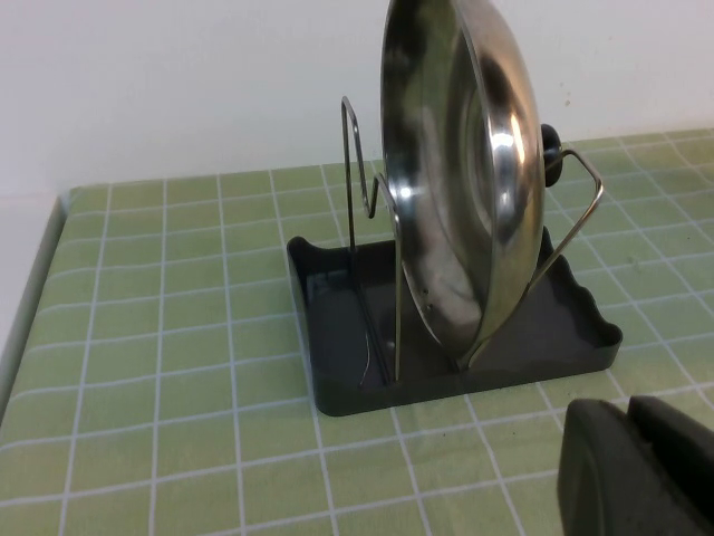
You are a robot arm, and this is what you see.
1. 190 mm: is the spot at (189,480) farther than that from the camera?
yes
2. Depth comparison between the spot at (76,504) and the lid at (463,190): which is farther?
the lid at (463,190)
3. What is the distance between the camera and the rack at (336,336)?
481 mm
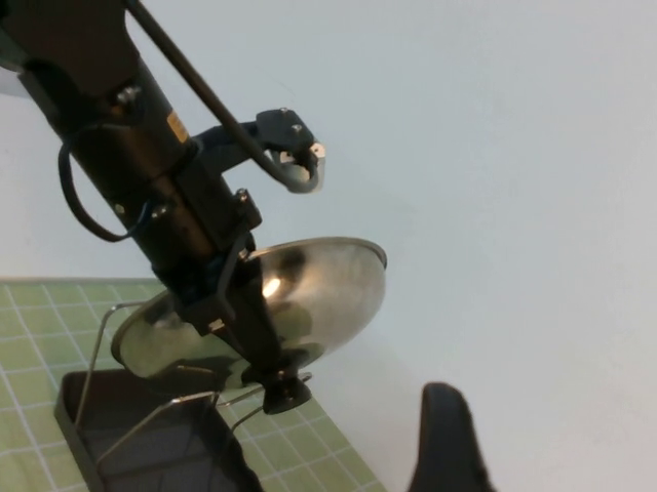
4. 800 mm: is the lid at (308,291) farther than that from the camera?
no
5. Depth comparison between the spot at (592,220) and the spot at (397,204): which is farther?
the spot at (397,204)
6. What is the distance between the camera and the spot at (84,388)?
575 mm
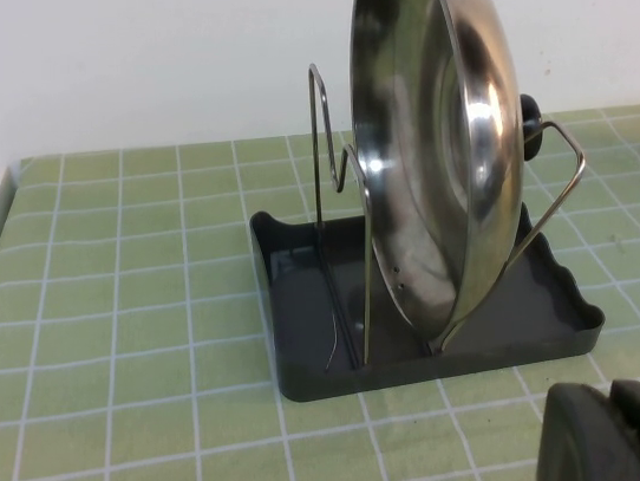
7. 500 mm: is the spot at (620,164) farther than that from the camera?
yes
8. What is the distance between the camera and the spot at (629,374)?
440 mm
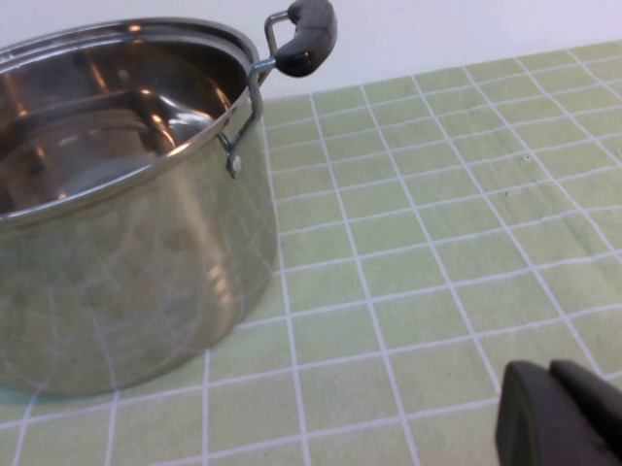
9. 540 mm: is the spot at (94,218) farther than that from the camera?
no
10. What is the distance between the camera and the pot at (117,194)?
252 mm
